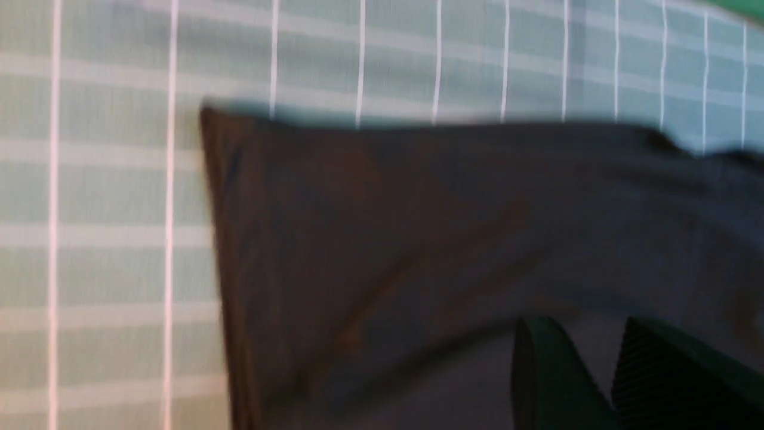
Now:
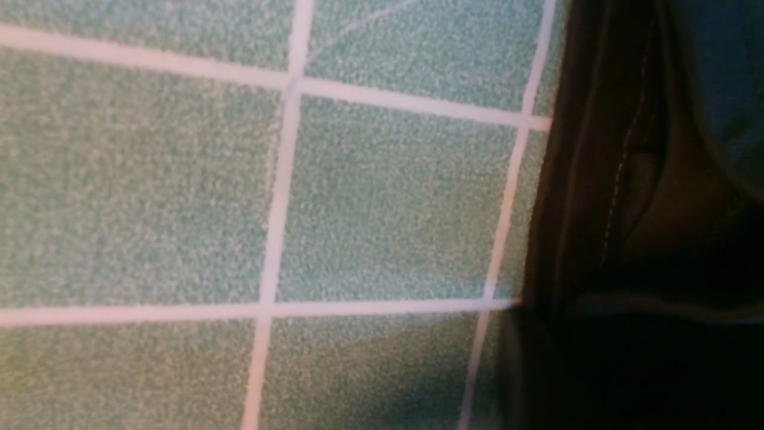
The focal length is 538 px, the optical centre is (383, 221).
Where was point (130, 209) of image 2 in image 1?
out of view
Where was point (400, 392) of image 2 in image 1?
out of view
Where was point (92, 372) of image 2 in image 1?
out of view
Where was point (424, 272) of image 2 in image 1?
out of view
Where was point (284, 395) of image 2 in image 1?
out of view
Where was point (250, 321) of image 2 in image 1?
out of view
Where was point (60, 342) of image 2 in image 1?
out of view
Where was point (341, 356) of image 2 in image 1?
out of view
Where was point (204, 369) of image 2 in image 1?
out of view
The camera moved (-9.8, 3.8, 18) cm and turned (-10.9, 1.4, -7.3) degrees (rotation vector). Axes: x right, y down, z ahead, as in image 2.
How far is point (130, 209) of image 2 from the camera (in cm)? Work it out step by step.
Same point in image 1: out of view, so can't triangulate
Depth by eye ≈ 8.1 cm
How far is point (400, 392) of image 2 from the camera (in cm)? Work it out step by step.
Same point in image 1: out of view, so can't triangulate
Depth by eye ≈ 11.2 cm
